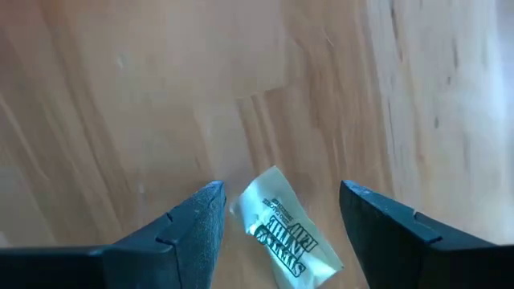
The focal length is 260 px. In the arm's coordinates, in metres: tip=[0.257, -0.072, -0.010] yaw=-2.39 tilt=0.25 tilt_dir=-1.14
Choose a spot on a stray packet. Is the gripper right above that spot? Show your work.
Stray packet: at (267, 208)
Going straight down, the gripper lands at: (284, 187)
Offset right in the picture ~ -0.008 m
Offset up in the picture ~ -0.008 m
Picture right, in the arm's axes = (cos(yaw), sin(yaw)) = (cos(-2.39), sin(-2.39)) = (-0.731, -0.683)
Picture up, in the arm's axes = (-sin(yaw), cos(yaw)) = (0.683, -0.731)
Move = offset right * picture right + offset up * picture up = -0.008 * (-0.731, -0.683) + (-0.008) * (0.683, -0.731) = (0.000, 0.011) m
Goal = tip + move = (0.257, -0.072) + (0.000, 0.011) = (0.257, -0.061) m
Distance to move = sqrt(0.000**2 + 0.011**2) = 0.011 m
Lined up (within 0.02 m)? 0.011 < 0.02, so yes
